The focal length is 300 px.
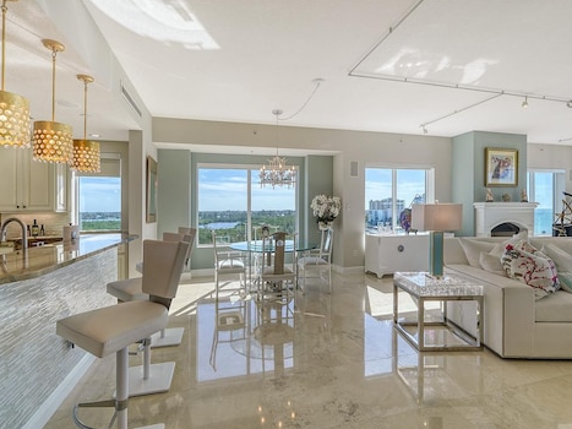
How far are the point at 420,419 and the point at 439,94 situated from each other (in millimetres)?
3766

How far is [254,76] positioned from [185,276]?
12.1ft

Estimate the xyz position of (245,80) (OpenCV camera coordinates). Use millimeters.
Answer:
(-471, -1570, 3470)

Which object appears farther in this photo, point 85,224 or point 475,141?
point 475,141

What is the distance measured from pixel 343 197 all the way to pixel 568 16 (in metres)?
3.86

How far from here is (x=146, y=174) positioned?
4219 millimetres

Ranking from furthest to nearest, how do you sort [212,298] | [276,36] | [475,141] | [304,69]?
[475,141]
[212,298]
[304,69]
[276,36]

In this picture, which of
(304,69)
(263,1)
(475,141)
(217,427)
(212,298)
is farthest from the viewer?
(475,141)

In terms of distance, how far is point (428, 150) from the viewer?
20.3 ft

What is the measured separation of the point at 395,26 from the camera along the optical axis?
2.42 metres

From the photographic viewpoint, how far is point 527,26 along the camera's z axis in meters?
2.40

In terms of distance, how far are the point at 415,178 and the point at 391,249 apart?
1.87 meters

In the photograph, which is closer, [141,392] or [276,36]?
[141,392]

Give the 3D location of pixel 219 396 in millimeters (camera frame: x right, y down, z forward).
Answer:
(-467, 1286, 2110)

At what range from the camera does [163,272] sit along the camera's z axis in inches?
65.3

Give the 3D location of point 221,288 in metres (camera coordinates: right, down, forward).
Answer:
(-1.06, 1.21, 4.87)

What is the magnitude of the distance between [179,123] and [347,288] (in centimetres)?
388

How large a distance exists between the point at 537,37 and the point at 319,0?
2.03 metres

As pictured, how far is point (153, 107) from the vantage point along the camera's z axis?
4414 mm

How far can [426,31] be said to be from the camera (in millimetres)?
2493

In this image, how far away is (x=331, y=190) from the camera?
243 inches

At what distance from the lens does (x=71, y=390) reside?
2196mm
